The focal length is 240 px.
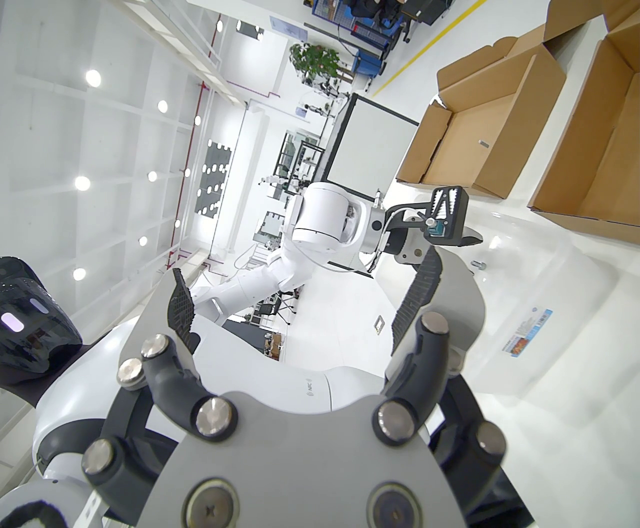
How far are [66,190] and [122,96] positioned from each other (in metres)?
1.58

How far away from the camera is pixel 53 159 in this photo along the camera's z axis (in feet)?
9.00

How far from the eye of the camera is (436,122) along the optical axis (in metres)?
0.61

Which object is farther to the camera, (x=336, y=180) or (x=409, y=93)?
(x=409, y=93)

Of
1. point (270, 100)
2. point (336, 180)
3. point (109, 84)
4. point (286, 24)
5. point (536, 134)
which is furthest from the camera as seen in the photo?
point (270, 100)

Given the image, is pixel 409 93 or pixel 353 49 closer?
pixel 409 93

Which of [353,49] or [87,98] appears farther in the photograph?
[353,49]

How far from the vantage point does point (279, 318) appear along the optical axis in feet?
15.03

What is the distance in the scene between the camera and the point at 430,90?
7.464ft

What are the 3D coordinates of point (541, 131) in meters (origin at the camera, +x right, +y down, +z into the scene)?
(0.366, -0.198, 0.340)

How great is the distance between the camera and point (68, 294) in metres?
3.63

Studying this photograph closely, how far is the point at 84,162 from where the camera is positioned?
3.17 m

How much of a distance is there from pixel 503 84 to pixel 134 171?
5.12m

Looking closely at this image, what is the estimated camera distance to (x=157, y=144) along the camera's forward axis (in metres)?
4.39

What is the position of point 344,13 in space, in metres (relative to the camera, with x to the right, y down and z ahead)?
(0.607, -4.005, 3.667)

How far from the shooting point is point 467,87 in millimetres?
492

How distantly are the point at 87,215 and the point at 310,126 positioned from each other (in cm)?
441.8

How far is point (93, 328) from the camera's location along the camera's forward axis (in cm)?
434.4

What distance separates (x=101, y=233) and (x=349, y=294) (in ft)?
13.56

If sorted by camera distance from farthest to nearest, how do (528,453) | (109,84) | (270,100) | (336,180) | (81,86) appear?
1. (270,100)
2. (109,84)
3. (81,86)
4. (336,180)
5. (528,453)

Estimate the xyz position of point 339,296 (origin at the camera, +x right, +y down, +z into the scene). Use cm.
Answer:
(38.0, 51.2, 306.2)

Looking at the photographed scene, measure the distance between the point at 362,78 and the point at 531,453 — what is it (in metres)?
5.43

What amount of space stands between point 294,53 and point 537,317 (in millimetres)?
5766
